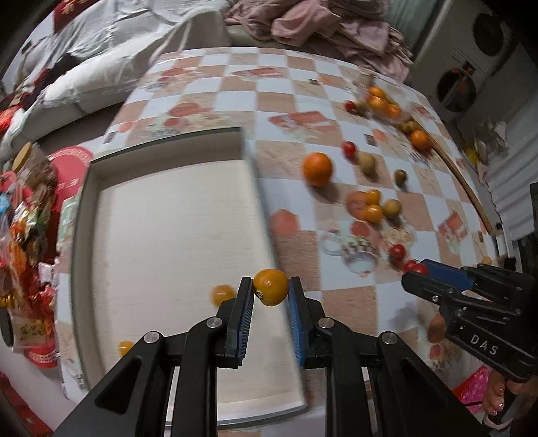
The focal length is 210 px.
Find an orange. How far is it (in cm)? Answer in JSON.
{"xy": [316, 164], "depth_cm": 21.1}
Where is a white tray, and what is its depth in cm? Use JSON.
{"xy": [170, 220], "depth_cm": 20.1}
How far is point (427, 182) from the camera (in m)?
0.278
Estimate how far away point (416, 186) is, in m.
0.268
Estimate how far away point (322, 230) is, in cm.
22.1
